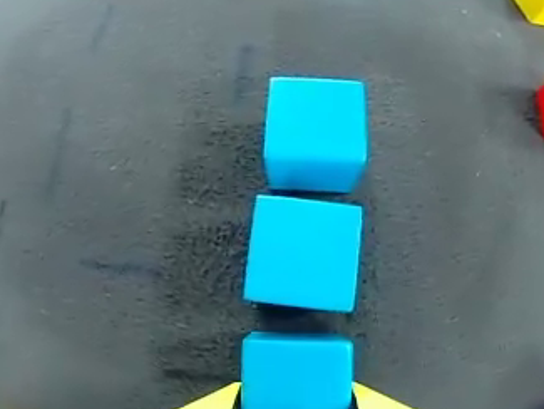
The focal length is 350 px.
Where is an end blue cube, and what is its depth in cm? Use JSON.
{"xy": [295, 388], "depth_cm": 8.8}
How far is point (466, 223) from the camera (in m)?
0.127
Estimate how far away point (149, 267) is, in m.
0.124
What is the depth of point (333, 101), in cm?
10.3
